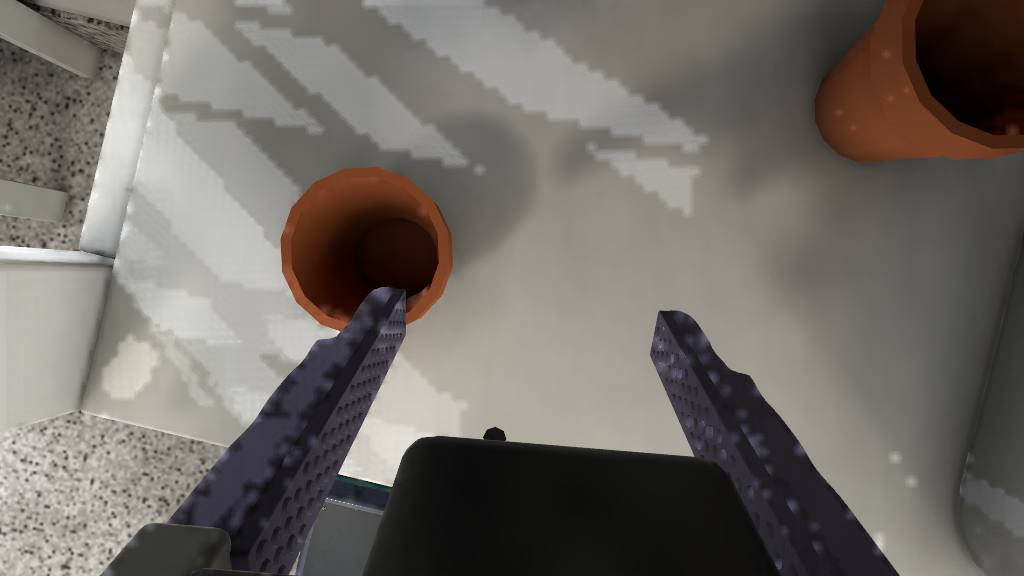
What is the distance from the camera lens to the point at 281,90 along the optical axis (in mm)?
282

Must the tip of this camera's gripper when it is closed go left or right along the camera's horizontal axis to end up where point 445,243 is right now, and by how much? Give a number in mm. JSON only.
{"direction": "left", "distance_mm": 34}

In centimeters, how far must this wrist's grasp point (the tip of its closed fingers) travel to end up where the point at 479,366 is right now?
12.2

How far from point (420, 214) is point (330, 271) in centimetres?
5.2

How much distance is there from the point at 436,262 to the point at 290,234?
8.1 centimetres

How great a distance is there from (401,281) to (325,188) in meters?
0.07

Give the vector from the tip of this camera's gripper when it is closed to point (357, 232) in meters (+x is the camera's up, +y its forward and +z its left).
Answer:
(0.040, 0.101, 0.087)

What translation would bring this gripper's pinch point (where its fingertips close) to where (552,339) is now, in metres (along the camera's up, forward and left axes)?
(-0.017, 0.116, -0.017)

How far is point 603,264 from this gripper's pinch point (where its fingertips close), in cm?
12.6

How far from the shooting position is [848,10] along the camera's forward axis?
282 millimetres

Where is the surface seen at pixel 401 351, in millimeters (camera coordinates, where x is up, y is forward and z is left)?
(-35, 284, 61)

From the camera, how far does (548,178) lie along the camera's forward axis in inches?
11.14

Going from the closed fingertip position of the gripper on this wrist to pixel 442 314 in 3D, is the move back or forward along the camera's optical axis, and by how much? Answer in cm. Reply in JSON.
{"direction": "forward", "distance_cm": 11.5}

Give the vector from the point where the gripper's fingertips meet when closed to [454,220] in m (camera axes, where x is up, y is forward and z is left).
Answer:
(0.049, 0.115, 0.038)

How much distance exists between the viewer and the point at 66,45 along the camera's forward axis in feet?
4.19

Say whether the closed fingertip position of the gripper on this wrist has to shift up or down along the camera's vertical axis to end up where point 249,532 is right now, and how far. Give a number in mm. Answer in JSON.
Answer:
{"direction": "down", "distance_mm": 25}

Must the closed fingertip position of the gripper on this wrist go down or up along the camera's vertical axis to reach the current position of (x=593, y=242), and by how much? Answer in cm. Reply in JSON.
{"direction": "up", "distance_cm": 3.6}

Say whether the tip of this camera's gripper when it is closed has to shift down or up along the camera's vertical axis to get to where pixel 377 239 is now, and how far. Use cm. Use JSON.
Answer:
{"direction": "up", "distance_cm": 3.7}

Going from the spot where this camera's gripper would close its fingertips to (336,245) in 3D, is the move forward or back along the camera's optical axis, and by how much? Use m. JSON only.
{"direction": "forward", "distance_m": 0.086}

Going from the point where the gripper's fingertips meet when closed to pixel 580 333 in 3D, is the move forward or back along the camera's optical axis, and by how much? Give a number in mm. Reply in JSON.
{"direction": "forward", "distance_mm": 116}
